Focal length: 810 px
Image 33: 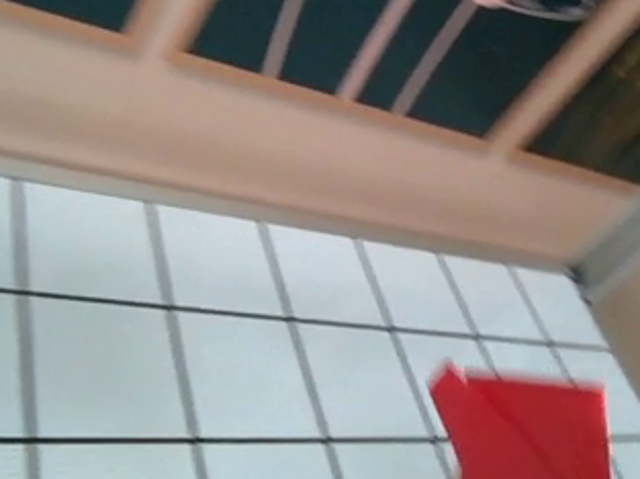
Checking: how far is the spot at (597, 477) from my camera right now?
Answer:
about 29.3 centimetres
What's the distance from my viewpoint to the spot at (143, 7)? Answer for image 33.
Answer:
about 53.2 centimetres
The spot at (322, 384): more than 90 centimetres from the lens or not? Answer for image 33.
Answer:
nope
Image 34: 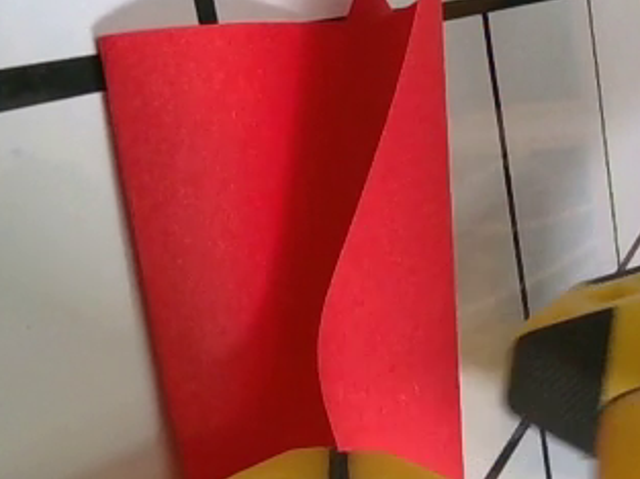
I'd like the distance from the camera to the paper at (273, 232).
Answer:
about 10.9 centimetres
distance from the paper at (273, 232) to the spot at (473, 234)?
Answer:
about 7.7 centimetres
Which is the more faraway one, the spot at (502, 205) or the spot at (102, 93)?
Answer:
the spot at (502, 205)
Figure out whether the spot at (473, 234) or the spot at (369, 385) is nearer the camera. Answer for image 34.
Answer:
the spot at (369, 385)
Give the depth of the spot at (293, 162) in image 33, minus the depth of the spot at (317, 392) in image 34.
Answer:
57.3 centimetres
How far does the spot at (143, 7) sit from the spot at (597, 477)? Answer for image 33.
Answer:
about 40.2 centimetres
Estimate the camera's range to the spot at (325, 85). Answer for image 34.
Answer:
about 12.0 centimetres
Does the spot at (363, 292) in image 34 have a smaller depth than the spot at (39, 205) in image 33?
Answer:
yep
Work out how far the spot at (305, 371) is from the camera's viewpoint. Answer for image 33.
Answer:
about 59.2 centimetres
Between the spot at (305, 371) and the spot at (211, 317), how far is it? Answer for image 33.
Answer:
about 7.8 centimetres
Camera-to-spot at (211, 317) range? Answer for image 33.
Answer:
about 57.9 centimetres
